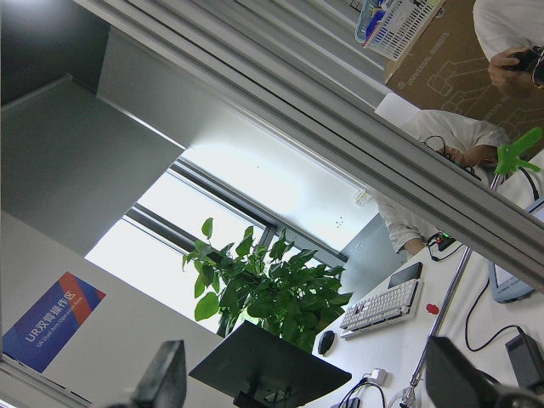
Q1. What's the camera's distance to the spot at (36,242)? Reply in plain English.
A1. The estimated depth of the spot at (36,242) from the camera is 2.62 meters.

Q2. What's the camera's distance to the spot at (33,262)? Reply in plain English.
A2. The estimated depth of the spot at (33,262) from the camera is 2.53 meters.

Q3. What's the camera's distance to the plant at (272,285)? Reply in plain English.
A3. The estimated depth of the plant at (272,285) from the camera is 3.09 meters.

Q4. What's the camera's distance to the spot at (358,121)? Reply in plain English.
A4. The estimated depth of the spot at (358,121) from the camera is 0.39 meters.

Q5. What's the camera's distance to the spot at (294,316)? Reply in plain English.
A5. The estimated depth of the spot at (294,316) from the camera is 2.98 meters.

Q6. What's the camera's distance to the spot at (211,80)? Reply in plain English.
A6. The estimated depth of the spot at (211,80) from the camera is 0.41 meters.

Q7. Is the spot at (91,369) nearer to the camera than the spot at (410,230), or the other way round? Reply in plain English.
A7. In this photo, of the spot at (410,230) and the spot at (91,369), the one closer to the camera is the spot at (410,230).

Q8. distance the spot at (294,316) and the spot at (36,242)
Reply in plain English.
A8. The spot at (294,316) and the spot at (36,242) are 1.87 meters apart.

